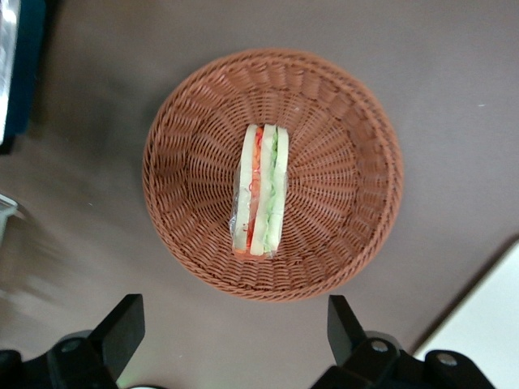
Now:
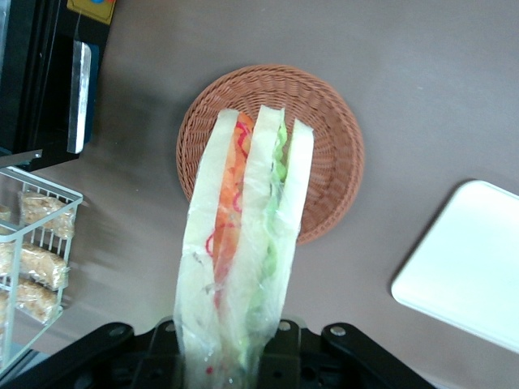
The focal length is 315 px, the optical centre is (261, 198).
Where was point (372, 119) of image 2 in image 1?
[413, 140]
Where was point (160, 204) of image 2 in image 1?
[119, 225]
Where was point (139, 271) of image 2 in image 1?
[85, 307]
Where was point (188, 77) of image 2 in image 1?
[170, 60]
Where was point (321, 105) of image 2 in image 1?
[349, 115]
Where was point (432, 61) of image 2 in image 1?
[504, 69]
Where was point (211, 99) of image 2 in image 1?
[197, 90]
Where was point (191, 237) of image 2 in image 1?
moved
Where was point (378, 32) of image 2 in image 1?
[435, 22]
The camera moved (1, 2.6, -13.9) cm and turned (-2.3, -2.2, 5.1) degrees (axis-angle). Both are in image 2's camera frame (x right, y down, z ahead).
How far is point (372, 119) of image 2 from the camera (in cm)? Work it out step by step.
Match in image 1: (413, 140)
Lens distortion: small
Without the rotation = (413, 140) rotated by (2.3, 2.2, -5.1) degrees = (423, 111)
Parallax in x = 423 - 372 = 51 px
Pixels from centre = 423 - 261 = 162 px
Depth = (focal length * move right - pixels from centre * move ahead) / parallax = (315 * 1 - 162 * (-13.9)) / 51 = (315 - (-2251.8)) / 51 = 2566.8 / 51 = 50.3 cm
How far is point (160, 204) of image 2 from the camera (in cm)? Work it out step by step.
Match in image 1: (119, 225)
Lens distortion: small
Without the rotation = (119, 225) rotated by (2.3, 2.2, -5.1) degrees = (136, 224)
Parallax in x = 136 - 160 = -24 px
Pixels from centre = 136 - 261 = -125 px
Depth = (focal length * move right - pixels from centre * move ahead) / parallax = (315 * 1 - (-125) * (-13.9)) / (-24) = (315 - 1737.5) / (-24) = -1422.5 / (-24) = 59.3 cm
